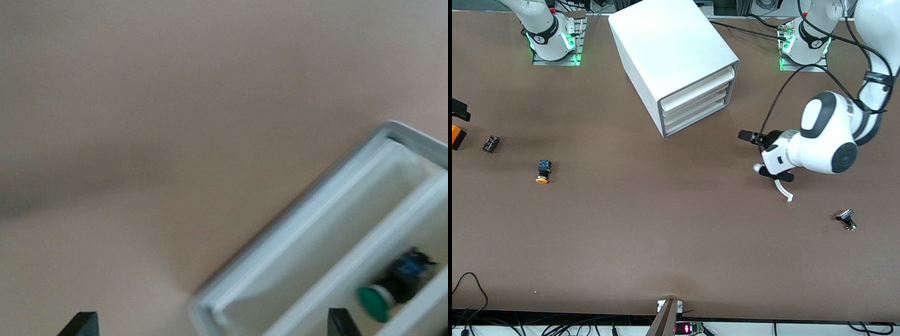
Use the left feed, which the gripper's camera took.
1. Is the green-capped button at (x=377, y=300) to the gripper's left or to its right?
Right
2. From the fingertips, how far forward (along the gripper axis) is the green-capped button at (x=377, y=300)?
Approx. 186 millimeters
